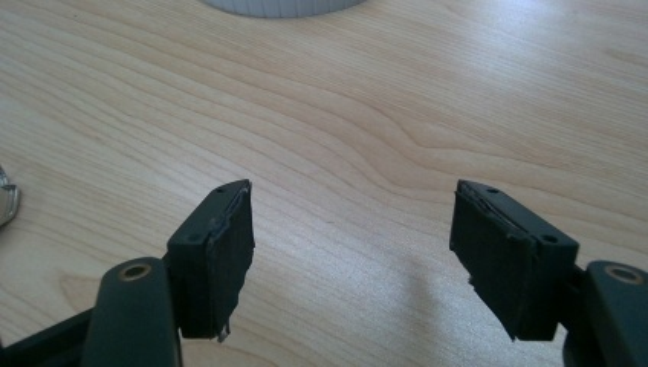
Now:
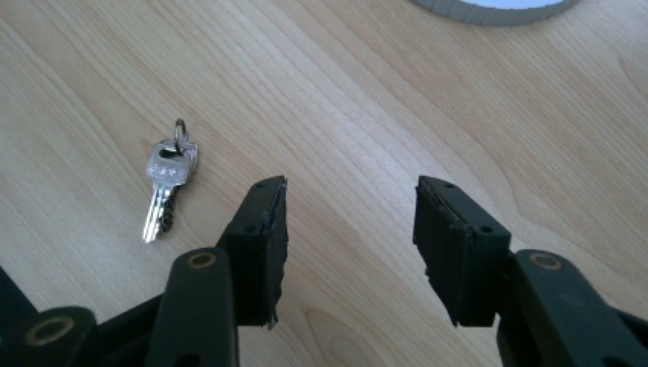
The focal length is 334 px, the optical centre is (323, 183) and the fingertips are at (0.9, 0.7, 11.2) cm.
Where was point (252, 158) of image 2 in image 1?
[94, 182]
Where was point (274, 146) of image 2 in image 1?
[120, 163]
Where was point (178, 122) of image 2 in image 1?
out of view
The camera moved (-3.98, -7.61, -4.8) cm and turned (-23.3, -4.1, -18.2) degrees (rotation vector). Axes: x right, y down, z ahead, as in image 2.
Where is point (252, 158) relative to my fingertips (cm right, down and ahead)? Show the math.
Same point in image 1: (94, 182)
Lens distortion: small
With the camera's turn undone = (94, 182) rotated by (23.3, 4.1, 18.2) degrees = (135, -34)
Parallax in y = -34 - 158 = -192 px
Pixels from centre = -34 - 183 = -217 px
Depth = (focal length * move down - pixels from centre * move ahead) / parallax = (334 * (-7.61) - (-217) * (-4.8)) / (-192) = (-2541.74 - 1041.6) / (-192) = -3583.34 / (-192) = 18.7 cm
Right of the camera = (x - centre x) * depth / focal length = (252 - 323) * 18.7 / 334 = -4.0 cm
Down from the camera = (y - centre y) * depth / focal length = (158 - 183) * 18.7 / 334 = -1.4 cm
From the fingertips = (right, down, depth) - fingertips = (-4.0, -1.4, 18.7) - (0.9, 0.7, 11.2) = (-4.9, -2.1, 7.5) cm
Would closing now pinch that exact spot? no
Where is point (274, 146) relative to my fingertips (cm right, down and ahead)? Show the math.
Same point in image 1: (120, 163)
Lens distortion: small
With the camera's turn undone = (120, 163) rotated by (23.3, 4.1, 18.2) degrees = (164, -49)
Parallax in y = -49 - 146 = -195 px
Pixels from centre = -49 - 183 = -232 px
Depth = (focal length * move down - pixels from centre * move ahead) / parallax = (334 * (-7.61) - (-232) * (-4.8)) / (-195) = (-2541.74 - 1113.6) / (-195) = -3655.34 / (-195) = 18.7 cm
Right of the camera = (x - centre x) * depth / focal length = (274 - 323) * 18.7 / 334 = -2.7 cm
Down from the camera = (y - centre y) * depth / focal length = (146 - 183) * 18.7 / 334 = -2.1 cm
From the fingertips = (right, down, depth) - fingertips = (-2.7, -2.1, 18.7) - (0.9, 0.7, 11.2) = (-3.6, -2.8, 7.5) cm
Would closing now pinch that exact spot? no
